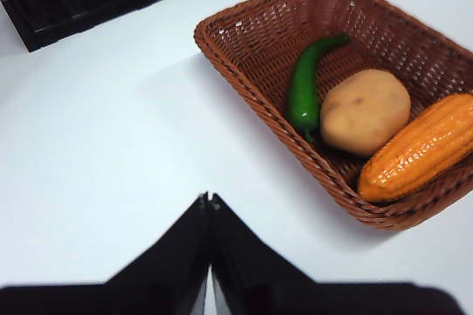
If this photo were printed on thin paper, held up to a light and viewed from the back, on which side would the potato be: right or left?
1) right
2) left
2
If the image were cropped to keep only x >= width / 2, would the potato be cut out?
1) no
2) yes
1
